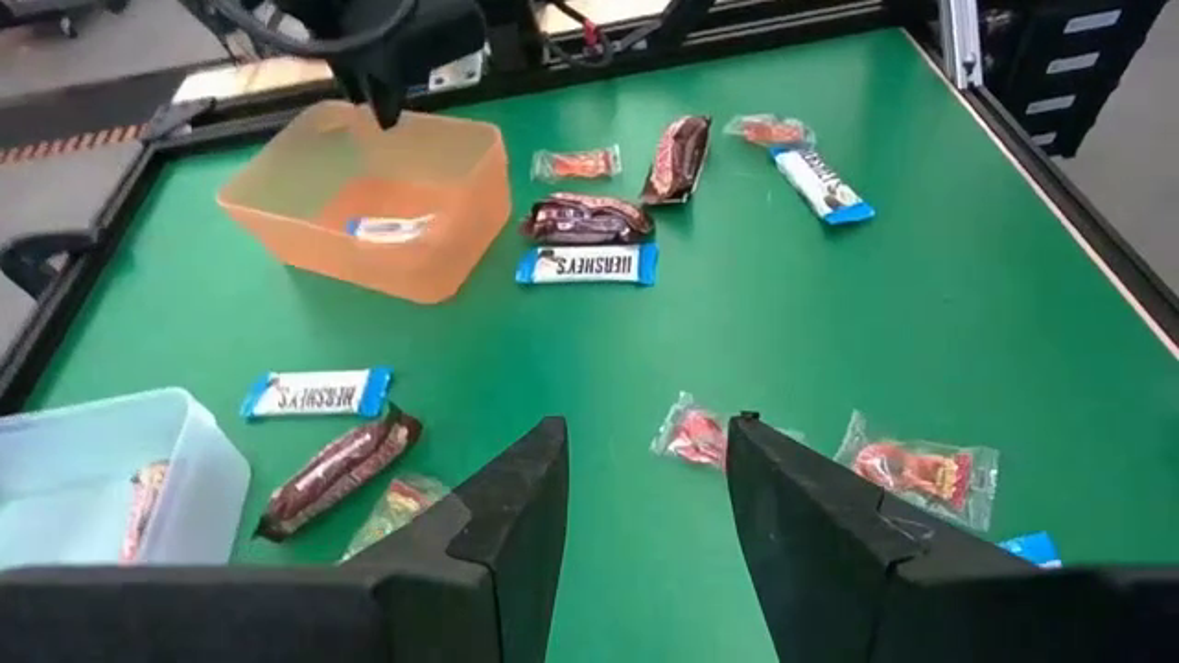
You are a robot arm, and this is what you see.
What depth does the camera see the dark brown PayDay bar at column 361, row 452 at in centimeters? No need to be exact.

32

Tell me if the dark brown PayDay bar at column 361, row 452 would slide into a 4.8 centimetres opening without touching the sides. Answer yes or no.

Yes

